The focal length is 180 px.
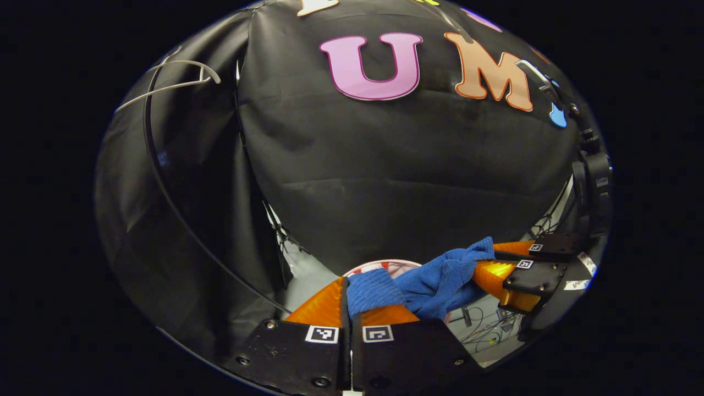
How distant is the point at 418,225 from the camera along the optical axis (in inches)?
23.30

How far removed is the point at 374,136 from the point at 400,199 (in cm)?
24.0

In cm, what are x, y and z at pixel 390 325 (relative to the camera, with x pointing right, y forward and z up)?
(2.0, 6.4, -7.1)

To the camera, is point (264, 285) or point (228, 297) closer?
point (228, 297)

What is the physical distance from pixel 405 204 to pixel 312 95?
0.50 meters

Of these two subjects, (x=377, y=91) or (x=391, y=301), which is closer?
(x=391, y=301)

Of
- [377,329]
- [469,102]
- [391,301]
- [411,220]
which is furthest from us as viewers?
[411,220]

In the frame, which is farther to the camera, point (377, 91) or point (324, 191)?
point (324, 191)

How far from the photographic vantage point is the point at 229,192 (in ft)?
1.58

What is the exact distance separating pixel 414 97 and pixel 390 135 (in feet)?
0.52

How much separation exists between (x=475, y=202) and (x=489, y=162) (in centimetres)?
17.0

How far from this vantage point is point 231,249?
0.48 meters

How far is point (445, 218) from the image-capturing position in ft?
1.84

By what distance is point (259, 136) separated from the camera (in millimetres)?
520

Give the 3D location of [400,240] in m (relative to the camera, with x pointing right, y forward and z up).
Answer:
(0.189, 0.636, -0.178)

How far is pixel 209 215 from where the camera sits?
404 mm

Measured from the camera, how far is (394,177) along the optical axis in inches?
20.80

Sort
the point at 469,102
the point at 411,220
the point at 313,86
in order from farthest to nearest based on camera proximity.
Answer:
the point at 411,220, the point at 313,86, the point at 469,102

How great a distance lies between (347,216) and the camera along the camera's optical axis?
0.62m

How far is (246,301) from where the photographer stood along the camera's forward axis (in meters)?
0.56

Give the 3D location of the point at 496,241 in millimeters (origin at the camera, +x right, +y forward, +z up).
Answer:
(625, 544, -206)

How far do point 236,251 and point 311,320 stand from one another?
595mm

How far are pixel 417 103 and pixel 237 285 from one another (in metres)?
0.96
